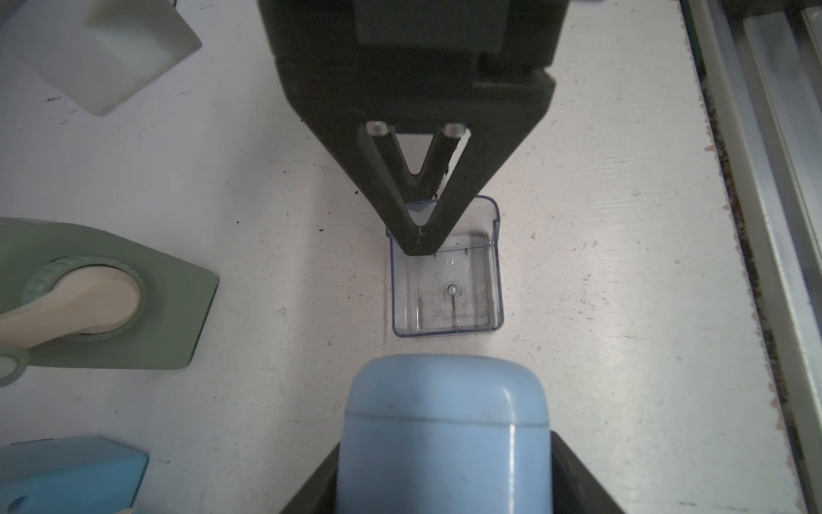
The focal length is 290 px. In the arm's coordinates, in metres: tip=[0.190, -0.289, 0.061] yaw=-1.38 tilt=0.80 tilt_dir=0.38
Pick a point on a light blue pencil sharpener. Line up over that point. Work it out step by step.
Light blue pencil sharpener: pixel (424, 436)
Where the gripper would land: (435, 437)
Gap right in the image ~ 0.003 m
Gap up in the image ~ 0.006 m
Image right, in the arm's axes = (cos(yaw), sin(yaw)) = (cos(-1.38), sin(-1.38)) = (0.190, -0.982)
Image up, in the arm's axes = (-sin(yaw), cos(yaw)) = (0.982, 0.190)
Move = gap right * image right + gap up * image up = 0.003 * (0.190, -0.982) + 0.006 * (0.982, 0.190) = (0.006, -0.002) m
Goal = tip + move = (0.190, -0.289) + (0.006, -0.002) = (0.196, -0.291) m
Distance to move = sqrt(0.006**2 + (-0.002)**2) = 0.006 m
Lined up already (within 0.02 m)? 0.006 < 0.02, so yes
